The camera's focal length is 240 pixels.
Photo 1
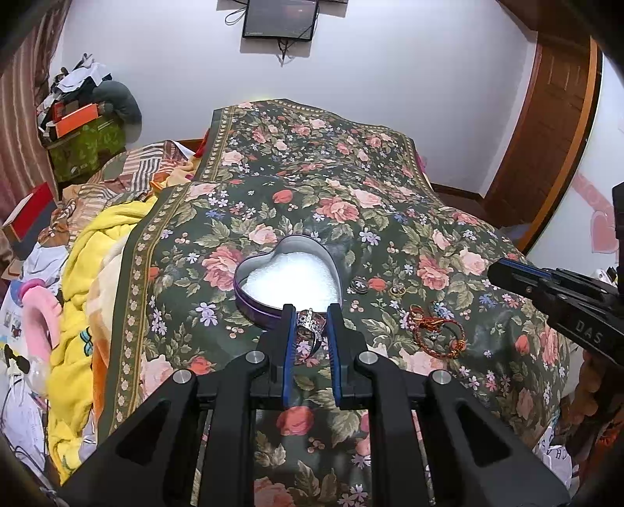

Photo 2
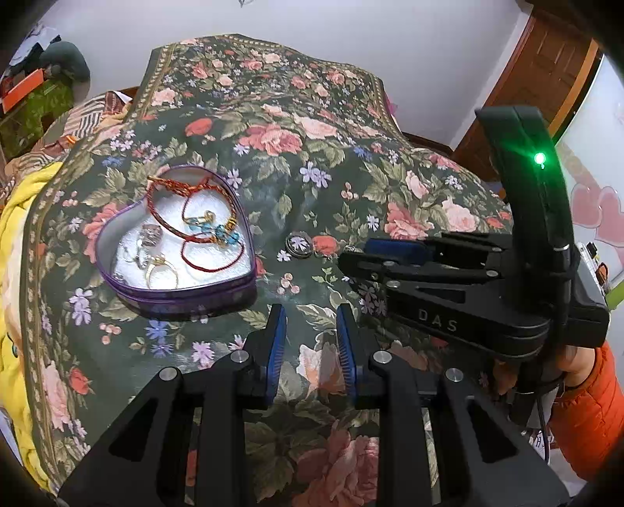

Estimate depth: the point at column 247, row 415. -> 10.1 centimetres
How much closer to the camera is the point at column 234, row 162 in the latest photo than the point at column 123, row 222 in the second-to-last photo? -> 14.4 centimetres
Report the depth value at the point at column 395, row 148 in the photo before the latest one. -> 79.2 centimetres
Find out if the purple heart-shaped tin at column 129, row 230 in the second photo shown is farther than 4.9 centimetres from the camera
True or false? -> True
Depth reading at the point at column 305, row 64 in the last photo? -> 54.8 centimetres
